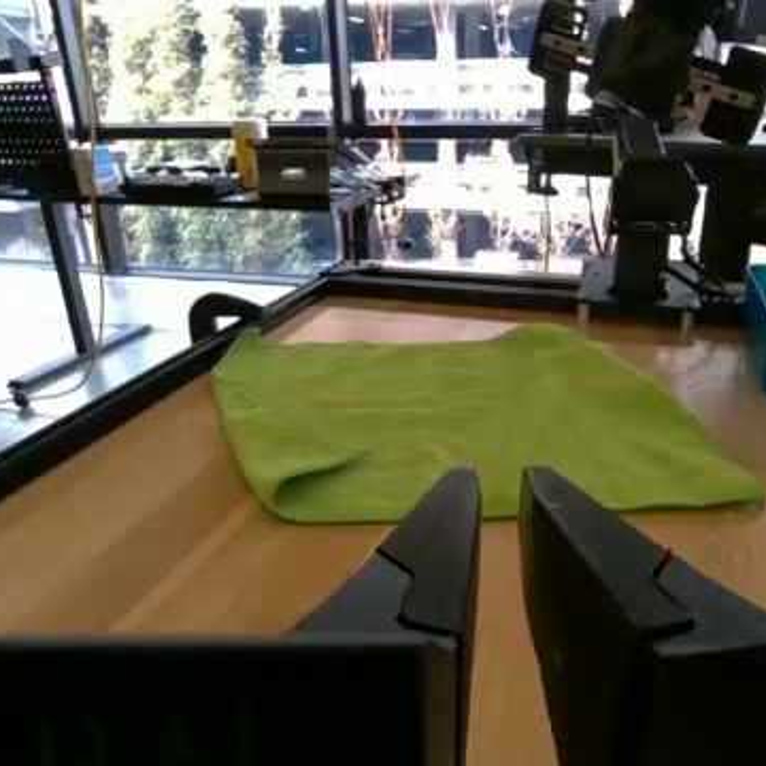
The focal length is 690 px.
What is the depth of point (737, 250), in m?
1.059
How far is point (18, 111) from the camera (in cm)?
221.8
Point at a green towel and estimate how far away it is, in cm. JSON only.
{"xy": [454, 415], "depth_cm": 52.2}
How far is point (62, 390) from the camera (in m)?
2.675
